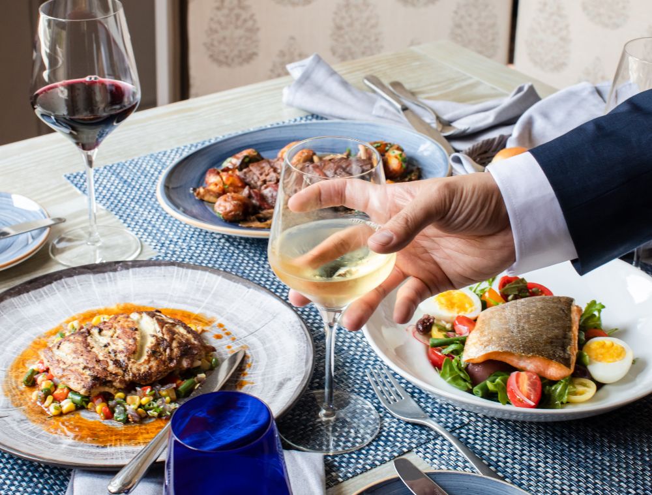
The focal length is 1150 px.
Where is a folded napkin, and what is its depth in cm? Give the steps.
Location: (373, 107)
Edges: (285, 89), (516, 120)
Size in pixels = √((516 − 285)² + (120 − 89)²) = 233 px
Physical size ≈ 25.5 cm
Distance from the camera = focal length × physical size ÷ size in pixels = 1150 × 25.5 ÷ 233 = 125.9 cm
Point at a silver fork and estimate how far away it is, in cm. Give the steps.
Location: (417, 415)
Edges: (366, 372), (503, 480)
Size in pixels = √((503 − 366)² + (480 − 372)²) = 174 px
Physical size ≈ 12.0 cm
Distance from the camera = focal length × physical size ÷ size in pixels = 1150 × 12.0 ÷ 174 = 79.3 cm
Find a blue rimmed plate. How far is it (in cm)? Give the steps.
Location: (268, 149)
Edges: (156, 190), (433, 141)
Size in pixels = √((433 − 156)² + (190 − 141)²) = 281 px
Physical size ≈ 27.5 cm
Distance from the camera = focal length × physical size ÷ size in pixels = 1150 × 27.5 ÷ 281 = 112.5 cm
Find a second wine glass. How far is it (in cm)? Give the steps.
Location: (328, 280)
Edges: (325, 137), (330, 452)
Size in pixels = √((330 − 325)² + (452 − 137)²) = 315 px
Physical size ≈ 19.9 cm
Distance from the camera = focal length × physical size ÷ size in pixels = 1150 × 19.9 ÷ 315 = 72.7 cm
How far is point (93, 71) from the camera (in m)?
0.897
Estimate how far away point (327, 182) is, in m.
0.685
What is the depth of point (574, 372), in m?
0.799
